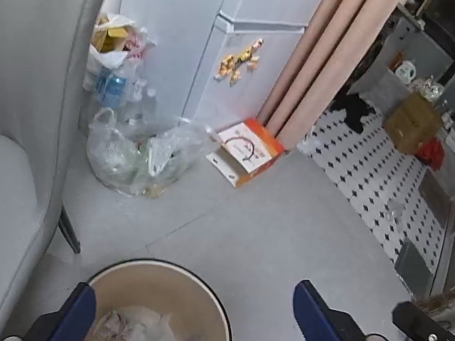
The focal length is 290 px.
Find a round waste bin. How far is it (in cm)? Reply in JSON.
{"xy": [163, 287], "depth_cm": 49.7}
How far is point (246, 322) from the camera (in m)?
0.86
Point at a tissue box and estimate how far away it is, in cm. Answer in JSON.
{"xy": [249, 150], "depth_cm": 108.6}
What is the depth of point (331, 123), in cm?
164.0
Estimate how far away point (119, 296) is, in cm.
51.6
